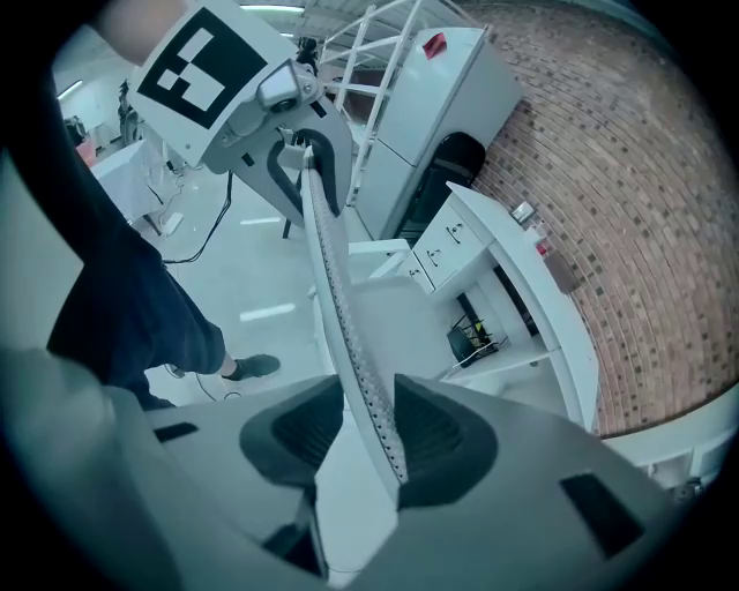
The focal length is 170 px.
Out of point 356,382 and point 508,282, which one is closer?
point 356,382

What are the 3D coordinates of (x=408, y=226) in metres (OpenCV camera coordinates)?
(0.279, -0.469, 1.167)

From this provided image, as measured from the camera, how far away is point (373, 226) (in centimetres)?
133.0

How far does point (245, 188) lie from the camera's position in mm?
1264

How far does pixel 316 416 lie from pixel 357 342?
0.048 m

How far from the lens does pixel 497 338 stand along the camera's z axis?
105.4cm

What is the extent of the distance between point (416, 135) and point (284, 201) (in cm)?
102.4

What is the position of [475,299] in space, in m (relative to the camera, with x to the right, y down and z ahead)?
(0.807, 0.049, 1.199)

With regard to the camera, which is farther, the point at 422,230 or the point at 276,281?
the point at 422,230

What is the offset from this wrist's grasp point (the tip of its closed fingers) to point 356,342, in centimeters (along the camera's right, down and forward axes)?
(-0.1, -2.2, 0.0)

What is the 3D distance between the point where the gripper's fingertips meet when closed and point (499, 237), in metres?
0.762

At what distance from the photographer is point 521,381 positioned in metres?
0.871

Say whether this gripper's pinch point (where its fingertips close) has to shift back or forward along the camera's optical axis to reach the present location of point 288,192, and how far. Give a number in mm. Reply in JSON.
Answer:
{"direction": "forward", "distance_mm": 34}

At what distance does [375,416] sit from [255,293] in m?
1.015

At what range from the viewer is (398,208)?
1.092 m

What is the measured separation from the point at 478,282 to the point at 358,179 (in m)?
1.283

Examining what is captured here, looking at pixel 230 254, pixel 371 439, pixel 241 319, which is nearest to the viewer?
pixel 371 439

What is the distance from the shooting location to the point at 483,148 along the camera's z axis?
0.763 m

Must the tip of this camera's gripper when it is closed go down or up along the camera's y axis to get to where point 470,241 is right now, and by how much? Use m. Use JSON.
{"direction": "up", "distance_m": 0.289}

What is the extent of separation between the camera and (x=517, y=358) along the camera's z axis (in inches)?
24.56

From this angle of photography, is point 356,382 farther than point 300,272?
No

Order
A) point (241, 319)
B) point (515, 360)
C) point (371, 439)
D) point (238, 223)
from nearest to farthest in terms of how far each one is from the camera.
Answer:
point (371, 439) → point (515, 360) → point (241, 319) → point (238, 223)

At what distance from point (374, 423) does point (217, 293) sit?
3.645 ft

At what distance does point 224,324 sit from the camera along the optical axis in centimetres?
74.0

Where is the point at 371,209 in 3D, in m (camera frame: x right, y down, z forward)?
(0.020, -0.662, 1.296)

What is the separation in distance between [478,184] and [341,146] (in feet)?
4.563

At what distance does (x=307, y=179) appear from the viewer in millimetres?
147
